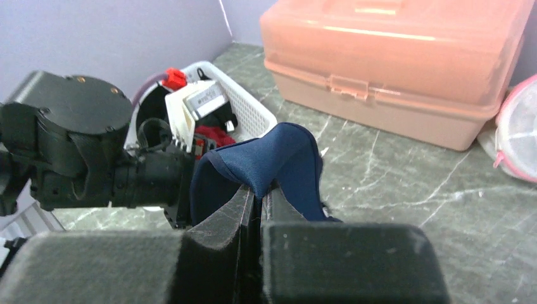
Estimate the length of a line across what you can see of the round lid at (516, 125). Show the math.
True size: about 12.1 cm
Edges: (516, 86), (516, 175)
Apparent size = 175 - 86 = 89 px
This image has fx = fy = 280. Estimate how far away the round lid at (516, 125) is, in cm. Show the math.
Depth = focal length * true size / apparent size = 280 * 12.1 / 89 = 38.1 cm
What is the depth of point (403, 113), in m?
0.465
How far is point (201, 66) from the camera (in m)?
0.659
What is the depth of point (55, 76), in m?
0.187
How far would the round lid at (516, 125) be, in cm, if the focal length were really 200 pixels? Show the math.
Depth = focal length * true size / apparent size = 200 * 12.1 / 89 = 27.2 cm
